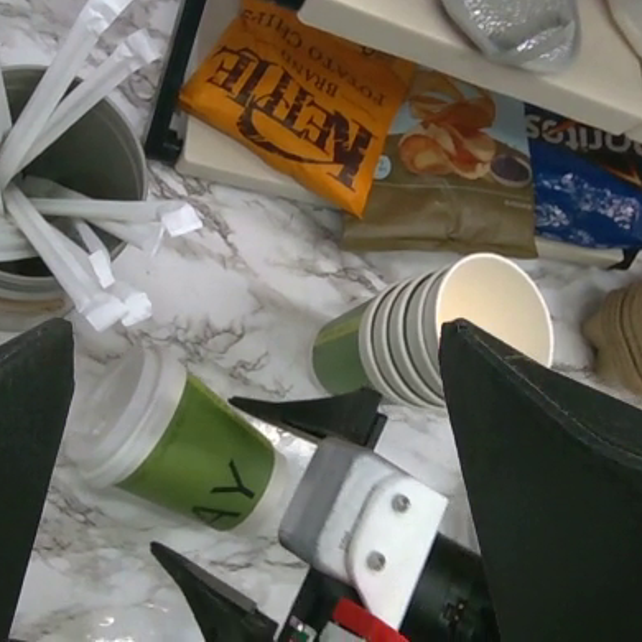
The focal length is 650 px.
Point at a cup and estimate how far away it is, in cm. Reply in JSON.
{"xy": [150, 435], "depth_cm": 36.1}
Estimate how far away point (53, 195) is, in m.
0.411
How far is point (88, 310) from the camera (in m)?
0.252
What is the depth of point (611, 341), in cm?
59.9
